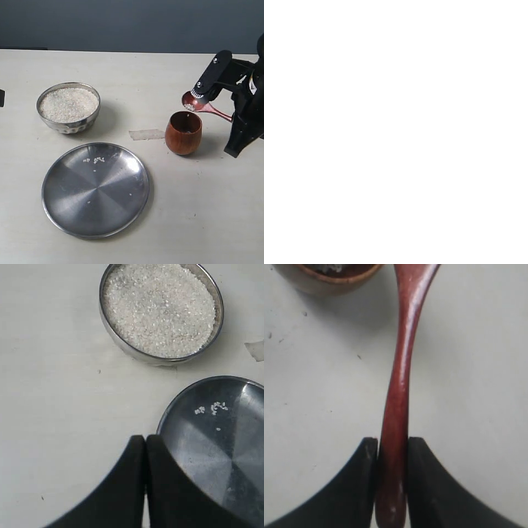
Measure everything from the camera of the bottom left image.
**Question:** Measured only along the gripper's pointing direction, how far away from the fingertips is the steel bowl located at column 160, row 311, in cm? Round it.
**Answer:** approx. 20 centimeters

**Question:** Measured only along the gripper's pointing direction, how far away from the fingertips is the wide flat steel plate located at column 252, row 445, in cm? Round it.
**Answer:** approx. 18 centimeters

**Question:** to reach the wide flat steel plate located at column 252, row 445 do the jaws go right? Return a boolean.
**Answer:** true

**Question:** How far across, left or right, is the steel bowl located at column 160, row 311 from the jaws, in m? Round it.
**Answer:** 0.02 meters right

